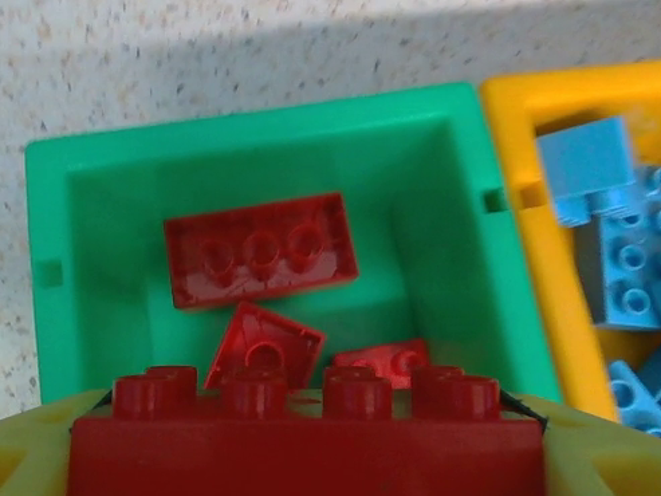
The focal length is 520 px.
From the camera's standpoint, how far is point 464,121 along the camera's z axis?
0.14 metres

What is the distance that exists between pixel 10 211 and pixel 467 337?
0.18 m

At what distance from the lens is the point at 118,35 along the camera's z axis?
8.67 inches

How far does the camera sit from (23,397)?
185 mm

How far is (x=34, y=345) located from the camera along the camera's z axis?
189 millimetres

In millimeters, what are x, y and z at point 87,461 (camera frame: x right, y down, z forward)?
(-33, 29, 69)

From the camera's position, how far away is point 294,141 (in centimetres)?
13.6

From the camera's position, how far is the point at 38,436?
0.07m

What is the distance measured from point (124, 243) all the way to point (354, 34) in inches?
5.58

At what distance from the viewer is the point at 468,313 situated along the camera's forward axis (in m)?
0.15

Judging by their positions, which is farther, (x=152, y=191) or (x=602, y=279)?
(x=602, y=279)

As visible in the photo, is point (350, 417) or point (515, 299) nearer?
point (350, 417)

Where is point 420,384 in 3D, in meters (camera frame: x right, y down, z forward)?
(0.014, 0.021, 0.082)

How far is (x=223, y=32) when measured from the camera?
0.23m

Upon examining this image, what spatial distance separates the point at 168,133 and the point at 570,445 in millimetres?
109

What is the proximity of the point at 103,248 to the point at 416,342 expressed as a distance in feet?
0.35

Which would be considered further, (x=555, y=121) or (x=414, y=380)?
(x=555, y=121)
